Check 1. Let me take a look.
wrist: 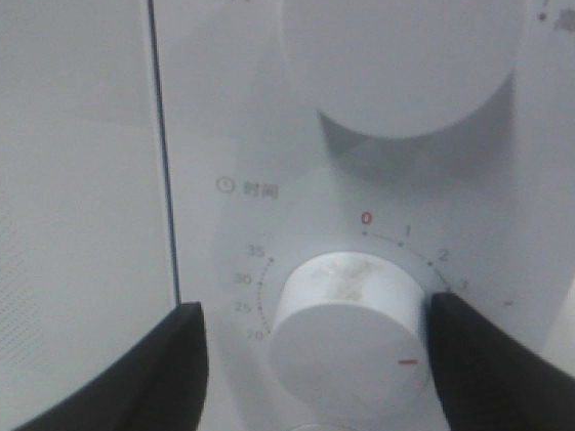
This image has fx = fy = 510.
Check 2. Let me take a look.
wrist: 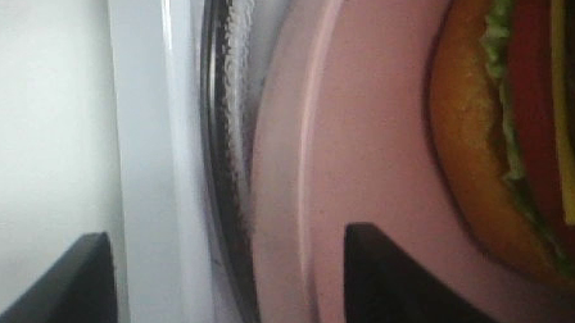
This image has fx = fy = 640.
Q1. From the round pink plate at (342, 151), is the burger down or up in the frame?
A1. Up.

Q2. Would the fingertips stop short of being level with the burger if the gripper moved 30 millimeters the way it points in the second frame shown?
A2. Yep.

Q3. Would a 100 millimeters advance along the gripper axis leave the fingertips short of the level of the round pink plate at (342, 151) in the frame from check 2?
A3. Nope.

